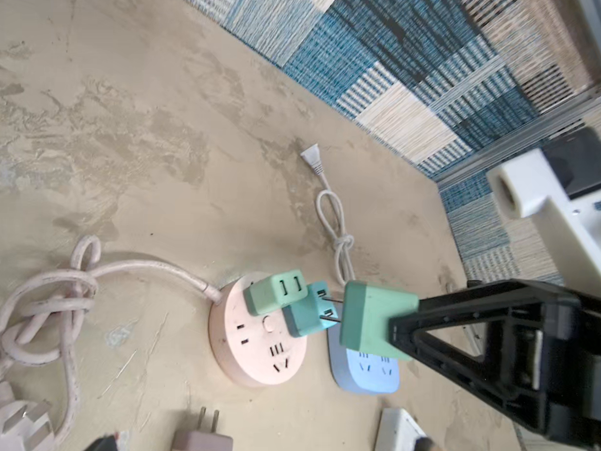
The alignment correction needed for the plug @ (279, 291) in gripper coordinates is 0.014 meters right and 0.080 meters down.
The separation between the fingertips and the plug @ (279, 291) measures 0.186 meters.
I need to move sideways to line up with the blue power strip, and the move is 0.119 meters right.
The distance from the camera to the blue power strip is 0.373 meters.
